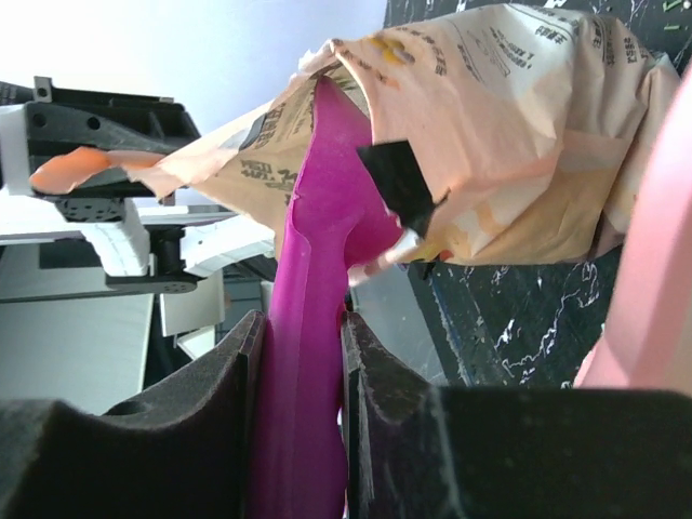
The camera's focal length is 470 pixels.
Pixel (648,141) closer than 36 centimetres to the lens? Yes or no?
Yes.
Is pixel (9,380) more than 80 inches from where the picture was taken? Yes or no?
Yes.
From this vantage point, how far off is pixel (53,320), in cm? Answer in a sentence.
Looking through the camera, pixel (53,320) is about 314.4 centimetres away.
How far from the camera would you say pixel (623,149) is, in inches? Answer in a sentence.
In camera coordinates, pixel (623,149) has a depth of 8.4 inches.
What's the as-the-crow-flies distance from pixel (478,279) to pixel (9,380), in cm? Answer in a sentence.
The distance of pixel (478,279) from pixel (9,380) is about 338.1 centimetres.
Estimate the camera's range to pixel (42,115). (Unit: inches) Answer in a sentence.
Pixel (42,115) sits 11.2 inches from the camera.
